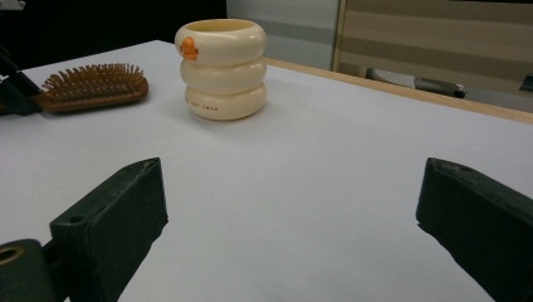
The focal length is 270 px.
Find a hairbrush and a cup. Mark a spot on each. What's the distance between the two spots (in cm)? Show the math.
Hairbrush: pixel (94, 86), depth ~ 35.6 cm
Cup: pixel (221, 69), depth ~ 29.1 cm
Offset across the image ~ 17.7 cm
Depth offset = 35.6 - 29.1 = 6.5 cm
Distance = sqrt(offset across the image**2 + depth offset**2) = sqrt(17.7**2 + 6.5**2) = 18.9 cm
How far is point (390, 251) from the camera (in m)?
0.179
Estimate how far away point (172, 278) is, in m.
0.164
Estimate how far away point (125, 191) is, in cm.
6.7
